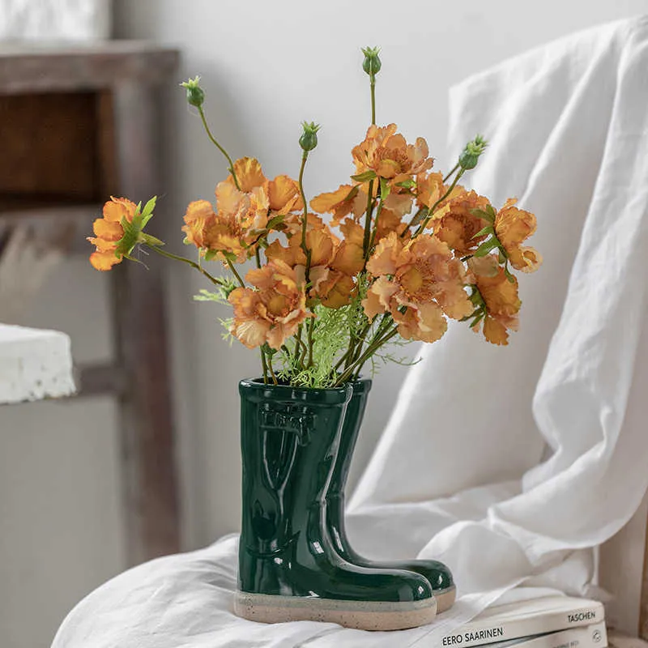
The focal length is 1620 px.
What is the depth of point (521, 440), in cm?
148.9
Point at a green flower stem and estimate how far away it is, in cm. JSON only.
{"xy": [306, 254], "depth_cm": 114.4}
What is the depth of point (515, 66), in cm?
150.2
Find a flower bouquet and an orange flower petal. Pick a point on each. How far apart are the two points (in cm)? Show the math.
Flower bouquet: at (328, 343), depth: about 117.8 cm
Orange flower petal: at (385, 256), depth: about 111.2 cm
Gap across the image: about 7.2 cm
Depth gap = 117.8 - 111.2 = 6.6 cm
Distance = sqrt(gap across the image^2 + depth gap^2) = sqrt(7.2^2 + 6.6^2) = 9.8 cm
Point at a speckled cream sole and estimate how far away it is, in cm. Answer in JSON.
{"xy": [334, 611], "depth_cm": 118.0}
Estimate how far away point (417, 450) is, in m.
1.479
